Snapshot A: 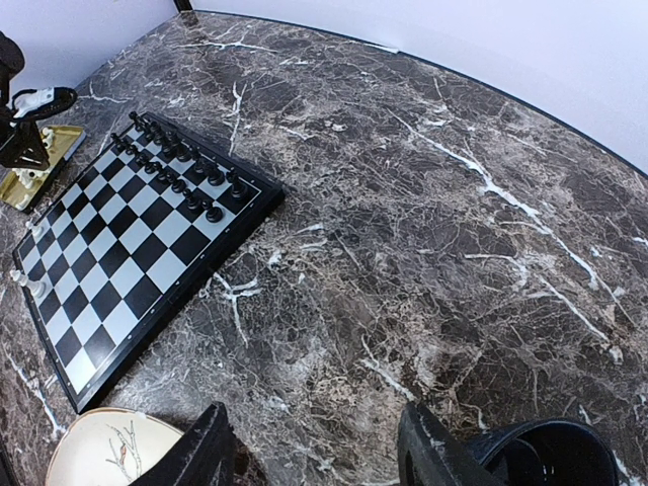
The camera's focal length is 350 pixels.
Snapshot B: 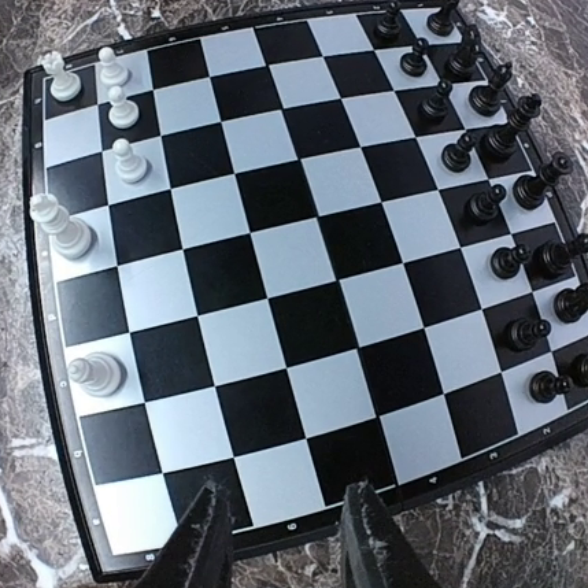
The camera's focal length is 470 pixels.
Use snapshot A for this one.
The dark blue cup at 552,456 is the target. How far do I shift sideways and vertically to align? Right: 15.0 centimetres / down: 10.1 centimetres
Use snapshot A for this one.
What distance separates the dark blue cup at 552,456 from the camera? 15.5 centimetres
